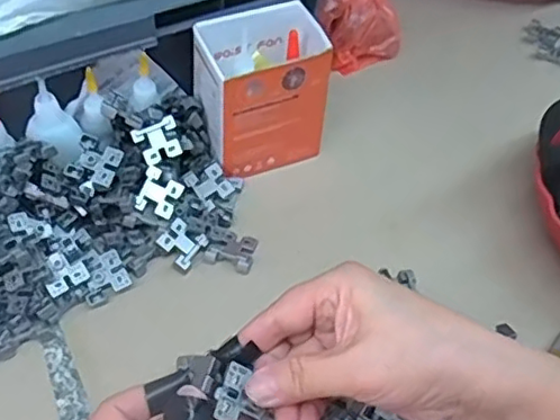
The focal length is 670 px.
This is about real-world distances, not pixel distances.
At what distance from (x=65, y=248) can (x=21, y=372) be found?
0.085 m

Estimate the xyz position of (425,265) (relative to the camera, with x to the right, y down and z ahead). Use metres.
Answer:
(0.107, 0.041, 0.488)

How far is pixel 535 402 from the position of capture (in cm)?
28.9

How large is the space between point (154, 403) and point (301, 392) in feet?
0.220

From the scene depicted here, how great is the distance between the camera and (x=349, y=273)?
1.019 ft

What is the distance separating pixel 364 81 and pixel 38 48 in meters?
0.360

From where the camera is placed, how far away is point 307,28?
0.510 metres

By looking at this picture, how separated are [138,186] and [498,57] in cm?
38.7

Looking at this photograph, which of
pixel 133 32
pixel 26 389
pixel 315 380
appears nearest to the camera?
pixel 315 380

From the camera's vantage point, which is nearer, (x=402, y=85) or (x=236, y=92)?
(x=236, y=92)

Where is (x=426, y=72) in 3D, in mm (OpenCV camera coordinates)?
(145, -134, 678)

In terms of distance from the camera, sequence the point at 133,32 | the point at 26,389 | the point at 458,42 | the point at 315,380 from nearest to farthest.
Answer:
the point at 315,380, the point at 26,389, the point at 133,32, the point at 458,42

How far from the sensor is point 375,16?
61.1 centimetres

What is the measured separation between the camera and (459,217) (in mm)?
512

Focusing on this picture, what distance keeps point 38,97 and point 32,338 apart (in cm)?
15.9

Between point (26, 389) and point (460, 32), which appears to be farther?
point (460, 32)

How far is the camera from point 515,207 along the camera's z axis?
51.6cm

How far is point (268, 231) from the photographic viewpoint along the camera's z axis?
0.491 metres

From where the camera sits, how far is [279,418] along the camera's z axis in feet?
0.988

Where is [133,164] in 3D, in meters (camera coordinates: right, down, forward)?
(-0.104, -0.031, 0.480)

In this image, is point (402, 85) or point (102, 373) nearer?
point (102, 373)

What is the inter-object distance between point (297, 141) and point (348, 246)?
0.093 metres

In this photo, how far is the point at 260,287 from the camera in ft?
1.503
